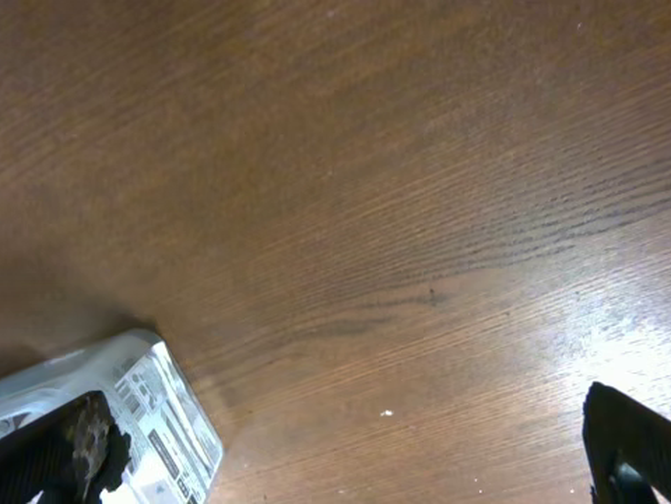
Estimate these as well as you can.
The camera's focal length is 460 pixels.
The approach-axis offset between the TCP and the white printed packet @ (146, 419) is 112 millimetres.
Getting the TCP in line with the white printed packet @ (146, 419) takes 100 millimetres left and 113 millimetres down.
